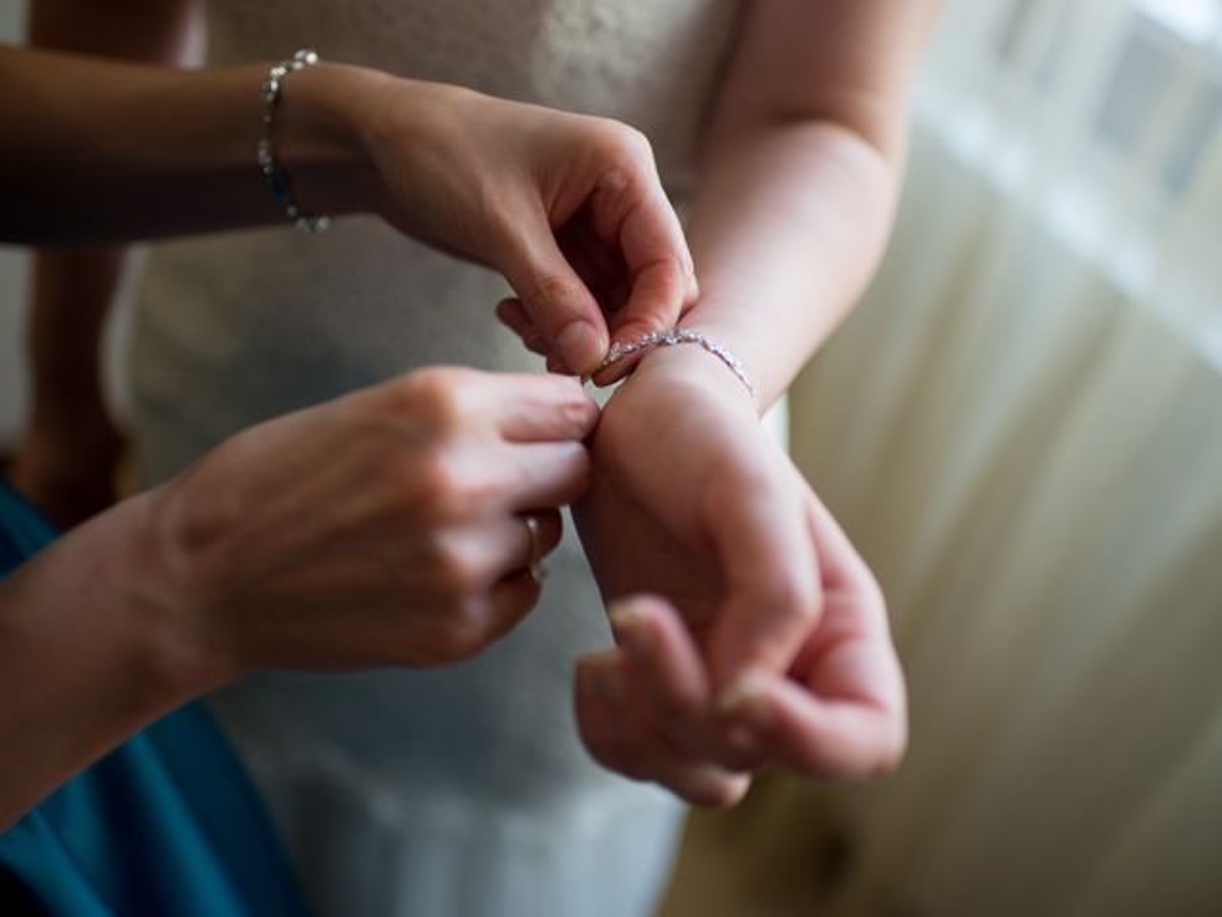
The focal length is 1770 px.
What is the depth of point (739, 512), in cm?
46.9
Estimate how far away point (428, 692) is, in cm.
75.9
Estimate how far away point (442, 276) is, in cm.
70.2
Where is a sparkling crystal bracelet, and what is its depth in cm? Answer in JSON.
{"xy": [268, 144], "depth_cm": 62.3}
